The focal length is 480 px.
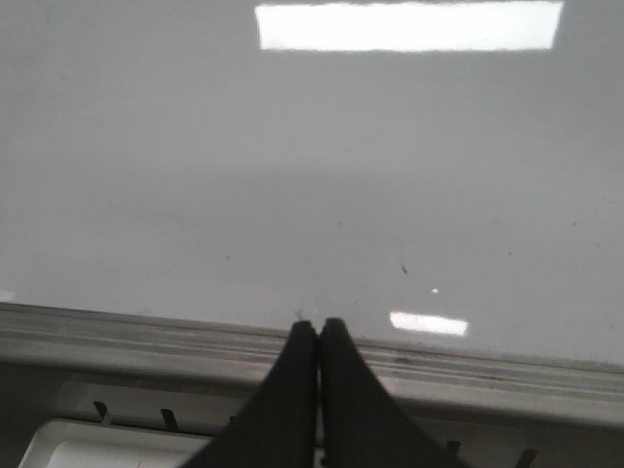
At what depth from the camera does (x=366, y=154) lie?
6.77 inches

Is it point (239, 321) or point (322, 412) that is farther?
point (239, 321)

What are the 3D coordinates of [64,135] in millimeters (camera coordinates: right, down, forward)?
(-91, -36, 179)

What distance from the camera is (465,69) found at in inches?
6.85

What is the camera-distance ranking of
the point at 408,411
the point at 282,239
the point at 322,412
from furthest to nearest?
the point at 282,239, the point at 408,411, the point at 322,412

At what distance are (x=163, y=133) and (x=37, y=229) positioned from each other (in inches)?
2.26

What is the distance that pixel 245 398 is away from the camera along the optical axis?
160 mm

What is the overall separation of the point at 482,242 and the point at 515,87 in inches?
2.26

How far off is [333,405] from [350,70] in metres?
0.131

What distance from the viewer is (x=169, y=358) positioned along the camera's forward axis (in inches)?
6.29

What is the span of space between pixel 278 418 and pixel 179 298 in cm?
10.7

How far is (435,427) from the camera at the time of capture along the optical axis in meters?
0.156

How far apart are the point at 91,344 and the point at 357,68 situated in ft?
0.433

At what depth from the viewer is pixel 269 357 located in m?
0.160

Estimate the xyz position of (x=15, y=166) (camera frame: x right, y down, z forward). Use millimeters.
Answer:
(-108, -25, 179)

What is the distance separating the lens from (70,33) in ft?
0.598

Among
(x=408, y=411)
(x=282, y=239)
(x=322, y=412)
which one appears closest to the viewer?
(x=322, y=412)

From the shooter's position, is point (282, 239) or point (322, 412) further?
point (282, 239)

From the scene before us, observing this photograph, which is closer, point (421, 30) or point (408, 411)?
point (408, 411)

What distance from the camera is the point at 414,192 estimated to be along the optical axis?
0.557 feet

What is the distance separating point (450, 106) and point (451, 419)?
105 millimetres

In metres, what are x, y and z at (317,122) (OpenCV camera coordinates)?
(0.002, -0.040, 0.174)

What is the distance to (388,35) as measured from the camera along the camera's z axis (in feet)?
0.574
